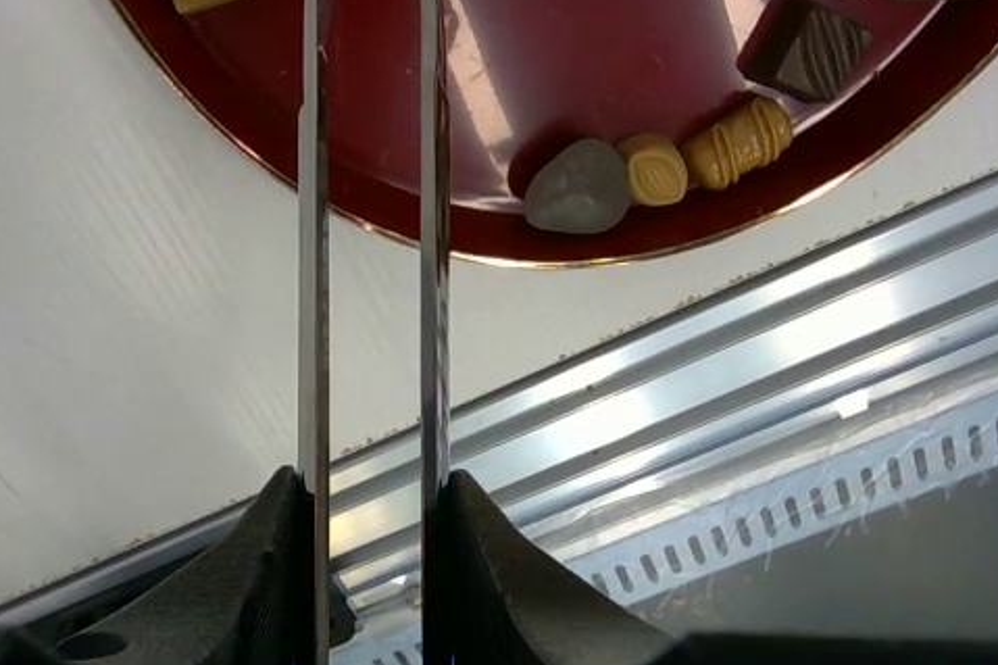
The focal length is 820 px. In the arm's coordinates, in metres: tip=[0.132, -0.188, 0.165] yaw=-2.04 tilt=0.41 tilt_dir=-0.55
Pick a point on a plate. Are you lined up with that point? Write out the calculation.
Plate: pixel (557, 34)
Where the gripper would land: (359, 244)
Offset right in the picture: about 0.062 m
Offset up in the picture: about 0.070 m
Picture right, in the arm's axes = (cos(yaw), sin(yaw)) = (cos(-2.04), sin(-2.04)) = (-0.452, -0.892)
Picture up, in the arm's axes = (-sin(yaw), cos(yaw)) = (0.892, -0.452)
Move = offset right * picture right + offset up * picture up = 0.062 * (-0.452, -0.892) + 0.070 * (0.892, -0.452) = (0.034, -0.087) m
Target = tip + move = (0.132, -0.188) + (0.034, -0.087) = (0.166, -0.275) m
Distance to move = sqrt(0.034^2 + (-0.087)^2) = 0.093 m
Lined up (within 0.02 m)? 0.093 >= 0.02, so no
